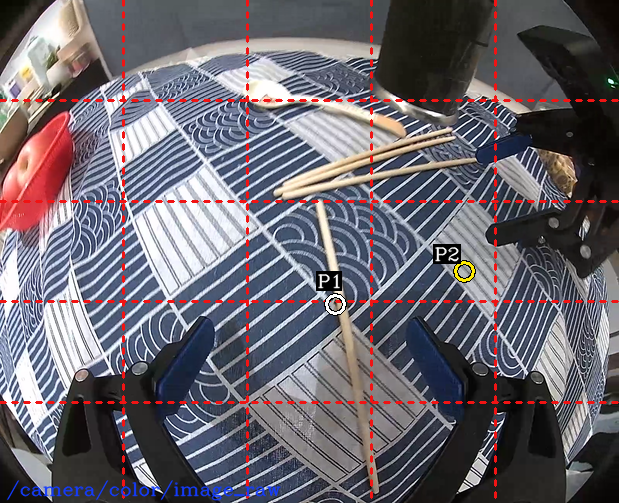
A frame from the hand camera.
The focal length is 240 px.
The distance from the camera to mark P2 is 0.138 meters.
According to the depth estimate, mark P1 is 0.129 meters from the camera.
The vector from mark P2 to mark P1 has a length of 0.093 meters.
